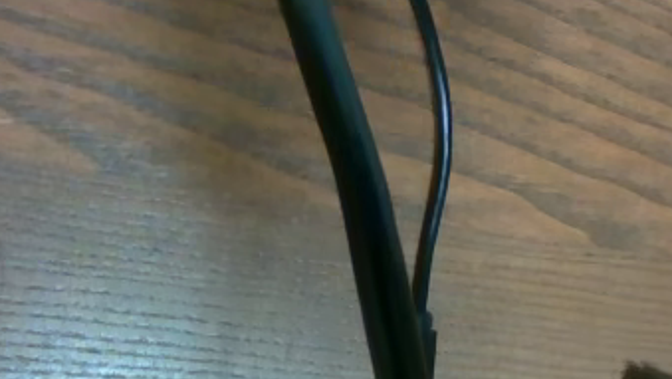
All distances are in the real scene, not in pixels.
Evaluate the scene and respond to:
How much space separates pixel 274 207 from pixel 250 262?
1.8 cm

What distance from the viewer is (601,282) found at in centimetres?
22.3

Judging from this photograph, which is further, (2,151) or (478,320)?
(478,320)

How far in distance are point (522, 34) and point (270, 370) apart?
0.14 m

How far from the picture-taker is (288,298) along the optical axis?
205mm

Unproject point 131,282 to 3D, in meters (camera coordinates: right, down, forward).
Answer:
(-0.058, 0.027, 0.197)

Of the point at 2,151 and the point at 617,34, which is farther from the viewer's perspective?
the point at 617,34

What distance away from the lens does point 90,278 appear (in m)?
0.20

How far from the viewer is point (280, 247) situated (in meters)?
0.20

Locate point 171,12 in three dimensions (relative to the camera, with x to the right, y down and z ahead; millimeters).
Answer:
(-44, -49, 194)

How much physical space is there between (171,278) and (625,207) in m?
0.16

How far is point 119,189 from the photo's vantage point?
0.20m

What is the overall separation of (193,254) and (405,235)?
65 mm

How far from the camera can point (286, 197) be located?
20.3cm

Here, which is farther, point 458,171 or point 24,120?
point 458,171

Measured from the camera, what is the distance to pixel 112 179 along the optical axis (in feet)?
0.64

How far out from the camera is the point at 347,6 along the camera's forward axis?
0.20m

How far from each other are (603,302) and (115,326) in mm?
163

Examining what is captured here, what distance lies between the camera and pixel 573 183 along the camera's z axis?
218 mm

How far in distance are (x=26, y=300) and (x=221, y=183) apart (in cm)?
6.1

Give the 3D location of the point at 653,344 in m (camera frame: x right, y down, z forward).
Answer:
(0.122, 0.060, 0.229)
